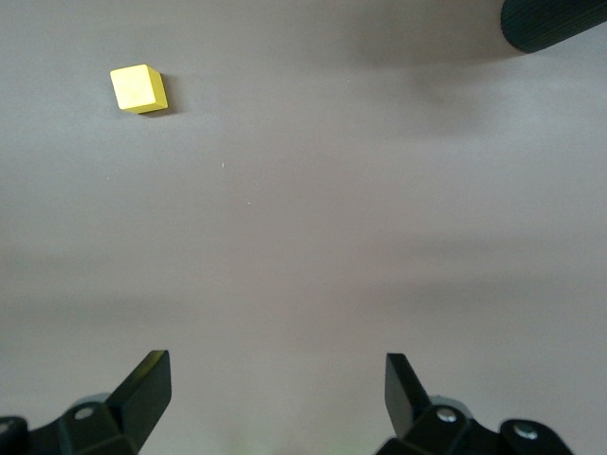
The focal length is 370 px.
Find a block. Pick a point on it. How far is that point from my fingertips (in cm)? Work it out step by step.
Where the fingertips would meet: at (281, 362), depth ~ 16.4 cm
Block: at (137, 84), depth ~ 47.0 cm
Forward = object depth - fingertip depth = 47.0 - 16.4 = 30.6 cm
Right of the fingertips ~ -20.6 cm
Down from the fingertips ~ -24.6 cm
Total distance = sqrt(forward**2 + right**2 + down**2) = sqrt(30.6**2 + (-20.6)**2 + (-24.6)**2) = 44.3 cm
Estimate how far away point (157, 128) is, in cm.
53.2
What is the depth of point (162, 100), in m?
0.50
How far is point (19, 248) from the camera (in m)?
0.56
